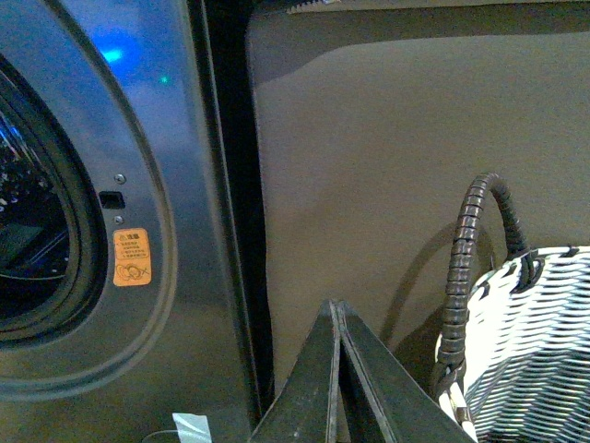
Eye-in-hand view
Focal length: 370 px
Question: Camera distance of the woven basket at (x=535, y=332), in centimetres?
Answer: 31.6 cm

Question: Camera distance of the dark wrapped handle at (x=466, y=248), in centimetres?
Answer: 16.9 cm

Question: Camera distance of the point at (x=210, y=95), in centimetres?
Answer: 26.2 cm

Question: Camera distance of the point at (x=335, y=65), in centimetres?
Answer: 25.3 cm

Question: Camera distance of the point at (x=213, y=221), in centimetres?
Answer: 30.6 cm

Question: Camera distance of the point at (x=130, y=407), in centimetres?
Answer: 41.3 cm

